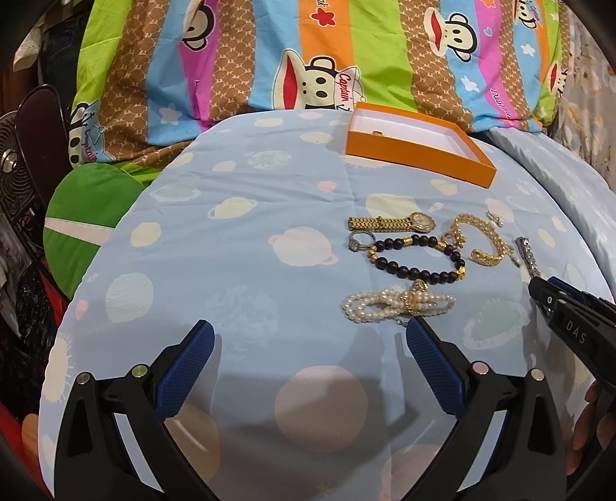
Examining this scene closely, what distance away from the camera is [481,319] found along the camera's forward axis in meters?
0.13

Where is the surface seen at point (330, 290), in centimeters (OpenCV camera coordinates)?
(1.5, 2.5, 15.0)

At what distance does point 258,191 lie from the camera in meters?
0.23

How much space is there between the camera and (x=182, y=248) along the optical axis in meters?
0.17

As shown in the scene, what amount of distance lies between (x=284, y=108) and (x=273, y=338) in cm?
50.3

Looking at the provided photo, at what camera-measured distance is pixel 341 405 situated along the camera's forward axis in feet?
0.34

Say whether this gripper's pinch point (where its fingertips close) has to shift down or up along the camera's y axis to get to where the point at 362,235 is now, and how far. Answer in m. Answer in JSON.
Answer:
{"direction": "up", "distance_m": 0.047}

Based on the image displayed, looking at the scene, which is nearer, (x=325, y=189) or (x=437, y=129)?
(x=325, y=189)

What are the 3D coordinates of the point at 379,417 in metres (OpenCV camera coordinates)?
(0.037, 0.085, 0.096)

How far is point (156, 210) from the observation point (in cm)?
21.0

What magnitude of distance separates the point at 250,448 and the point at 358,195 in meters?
0.21

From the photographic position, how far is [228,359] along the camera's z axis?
11.8 centimetres

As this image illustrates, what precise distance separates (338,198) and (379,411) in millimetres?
177

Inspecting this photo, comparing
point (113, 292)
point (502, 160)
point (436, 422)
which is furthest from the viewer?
point (502, 160)

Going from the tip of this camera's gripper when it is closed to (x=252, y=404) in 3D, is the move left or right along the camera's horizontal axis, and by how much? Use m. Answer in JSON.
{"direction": "left", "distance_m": 0.028}

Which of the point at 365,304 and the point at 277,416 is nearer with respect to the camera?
the point at 277,416

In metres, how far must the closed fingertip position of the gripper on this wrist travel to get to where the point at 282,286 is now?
0.03

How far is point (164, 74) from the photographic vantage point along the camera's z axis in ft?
1.18

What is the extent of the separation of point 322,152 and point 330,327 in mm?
226

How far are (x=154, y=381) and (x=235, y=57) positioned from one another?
0.68m

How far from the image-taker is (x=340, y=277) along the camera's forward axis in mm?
157

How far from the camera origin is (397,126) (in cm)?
38.0

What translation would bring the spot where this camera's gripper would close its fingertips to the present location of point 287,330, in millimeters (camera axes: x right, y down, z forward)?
(-12, 11, 1)

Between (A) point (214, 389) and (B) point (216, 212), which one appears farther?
(B) point (216, 212)

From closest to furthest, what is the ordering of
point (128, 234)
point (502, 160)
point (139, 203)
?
point (128, 234) < point (139, 203) < point (502, 160)

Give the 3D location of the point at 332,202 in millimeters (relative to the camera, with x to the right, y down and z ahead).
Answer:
(22, -43, 211)

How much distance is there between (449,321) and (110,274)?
0.874ft
